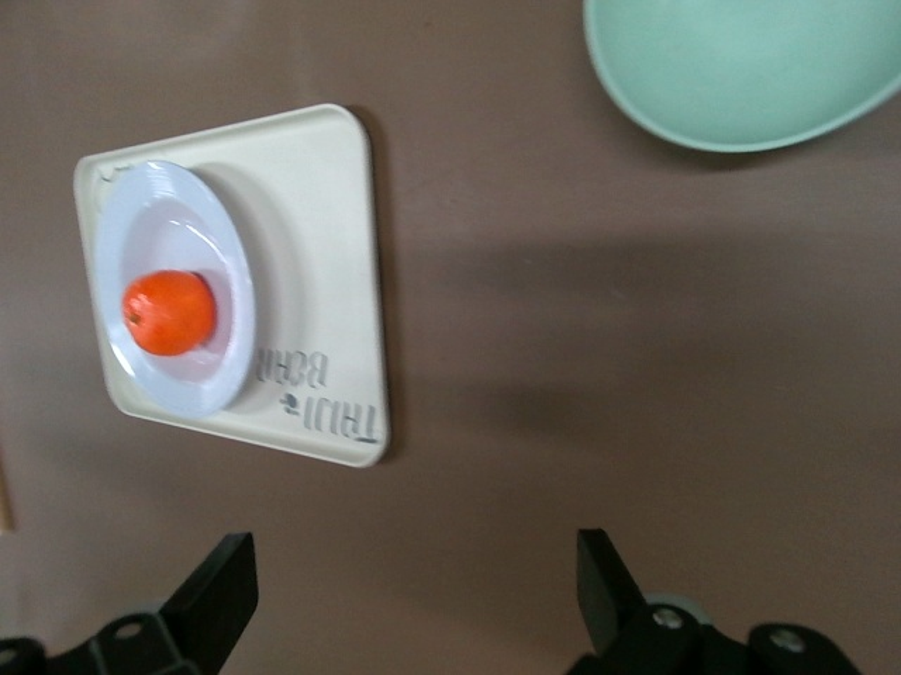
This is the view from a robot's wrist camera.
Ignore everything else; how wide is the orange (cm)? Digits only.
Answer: 7.3
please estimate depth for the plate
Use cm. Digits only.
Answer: 47.0
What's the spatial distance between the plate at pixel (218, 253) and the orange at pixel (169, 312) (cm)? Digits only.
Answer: 6.5
